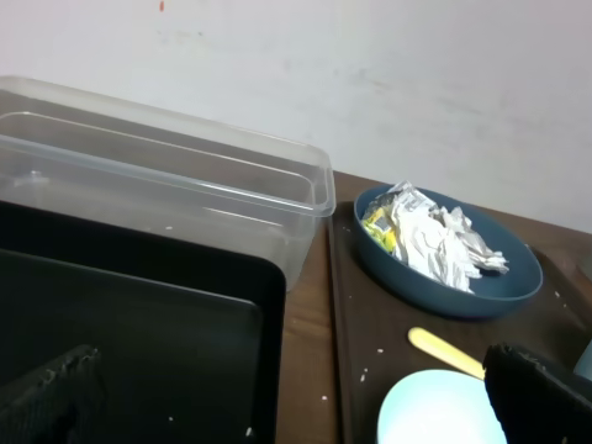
Query: What's the depth of the surface at column 51, row 32 in this frame, in mm? No need to be exact.
Result: 543
Query: Nearer to camera: the surface at column 204, row 114, or the surface at column 45, row 354?
Result: surface at column 45, row 354
Query: Which is closer to where the photo was taken from, the surface at column 91, row 188 or the surface at column 512, row 295?
Result: surface at column 91, row 188
Query: How much distance separates the camera from the surface at column 38, row 146, in mm? No need to be exact.
Result: 282
Query: What's the depth to the surface at column 294, row 262, in mm? No need to be exact.
Result: 344
